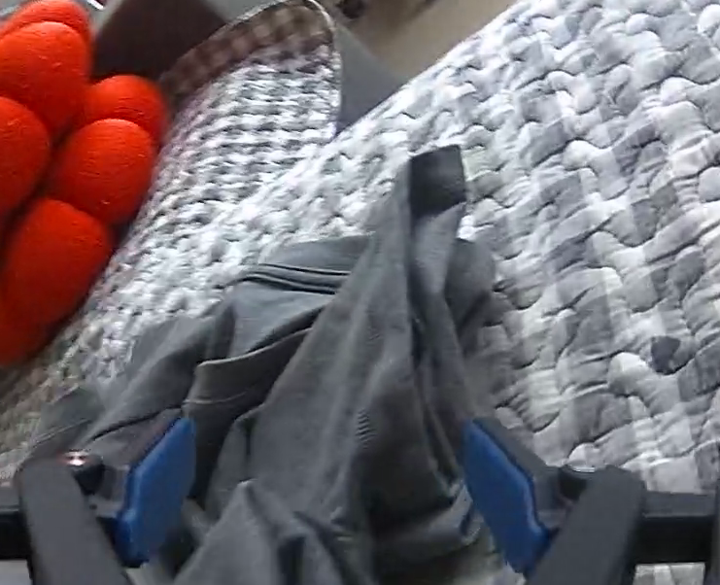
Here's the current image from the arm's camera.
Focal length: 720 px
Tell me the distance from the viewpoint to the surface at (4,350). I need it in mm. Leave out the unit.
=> 733
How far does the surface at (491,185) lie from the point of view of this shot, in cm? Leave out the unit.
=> 30.0
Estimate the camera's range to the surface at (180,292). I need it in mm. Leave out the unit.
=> 475
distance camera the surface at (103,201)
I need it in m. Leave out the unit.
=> 0.693
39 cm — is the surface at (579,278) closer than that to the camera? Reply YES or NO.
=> YES.
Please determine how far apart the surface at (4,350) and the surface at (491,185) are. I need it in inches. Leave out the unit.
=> 24.9
